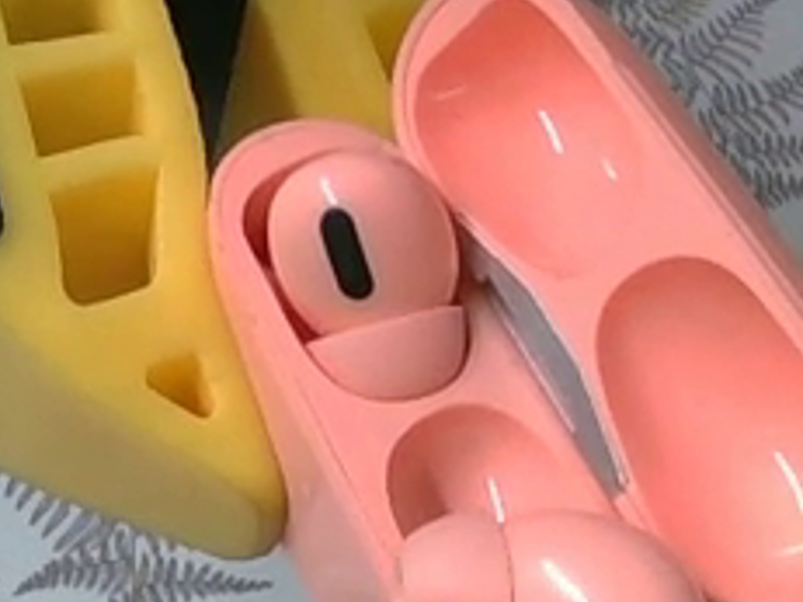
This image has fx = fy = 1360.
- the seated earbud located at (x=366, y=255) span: 2.0cm
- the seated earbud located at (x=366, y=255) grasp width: 1.4cm
